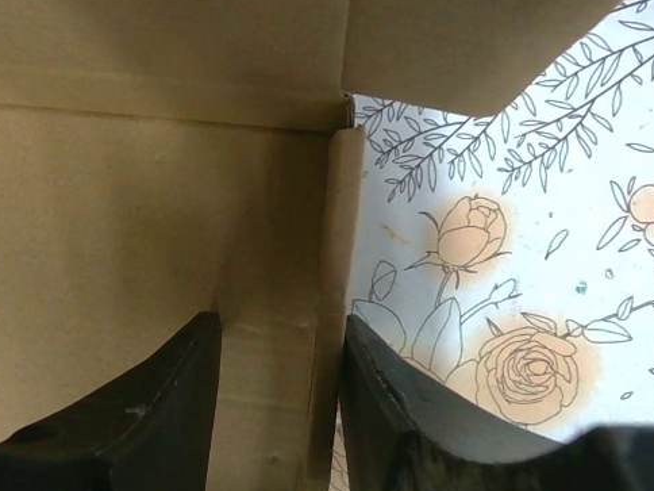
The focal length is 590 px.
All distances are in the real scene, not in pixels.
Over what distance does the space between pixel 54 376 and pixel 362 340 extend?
88 mm

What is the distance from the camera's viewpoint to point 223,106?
0.443 ft

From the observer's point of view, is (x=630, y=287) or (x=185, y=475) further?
(x=630, y=287)

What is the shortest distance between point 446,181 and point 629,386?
71mm

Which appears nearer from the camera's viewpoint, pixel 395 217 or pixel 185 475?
pixel 185 475

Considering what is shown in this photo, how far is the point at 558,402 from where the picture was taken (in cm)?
15.6

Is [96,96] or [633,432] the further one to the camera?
[96,96]

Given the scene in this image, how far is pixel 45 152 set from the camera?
147mm

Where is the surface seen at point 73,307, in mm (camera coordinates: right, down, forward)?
(-68, 17, 151)

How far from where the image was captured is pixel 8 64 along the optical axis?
0.122m

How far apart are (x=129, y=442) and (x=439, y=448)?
36 millimetres

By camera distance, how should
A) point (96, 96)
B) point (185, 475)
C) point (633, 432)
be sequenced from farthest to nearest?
point (96, 96)
point (185, 475)
point (633, 432)

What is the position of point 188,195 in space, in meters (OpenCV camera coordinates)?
(-0.036, -0.013, 0.148)

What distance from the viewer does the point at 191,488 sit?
0.336ft

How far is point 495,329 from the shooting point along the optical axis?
15.5 cm

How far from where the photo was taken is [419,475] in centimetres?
6.4

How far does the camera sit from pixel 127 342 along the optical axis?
152mm

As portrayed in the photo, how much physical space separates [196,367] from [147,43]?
62 millimetres

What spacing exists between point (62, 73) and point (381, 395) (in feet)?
0.314

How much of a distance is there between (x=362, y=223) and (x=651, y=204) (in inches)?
2.83

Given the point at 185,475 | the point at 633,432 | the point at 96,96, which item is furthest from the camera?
the point at 96,96

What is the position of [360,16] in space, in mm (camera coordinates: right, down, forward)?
(5, -36, 94)

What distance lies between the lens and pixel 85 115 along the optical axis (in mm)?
146
